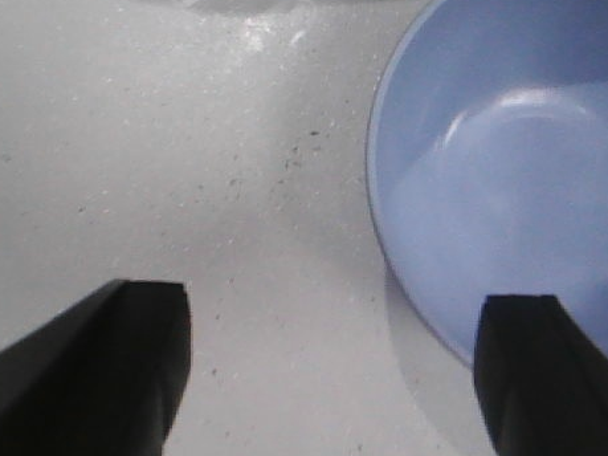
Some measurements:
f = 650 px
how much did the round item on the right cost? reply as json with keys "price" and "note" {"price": null, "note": "can't tell the price from a photo"}
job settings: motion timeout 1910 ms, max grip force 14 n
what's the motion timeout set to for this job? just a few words 1910 ms
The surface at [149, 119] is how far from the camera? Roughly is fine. 24 cm
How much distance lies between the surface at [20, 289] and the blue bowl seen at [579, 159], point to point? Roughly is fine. 21 cm
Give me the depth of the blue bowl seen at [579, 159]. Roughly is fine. 24 cm
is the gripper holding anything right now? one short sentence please no, there's nothing held between the two dark fingers.
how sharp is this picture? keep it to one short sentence it's fairly soft and blurry, with low detail overall.
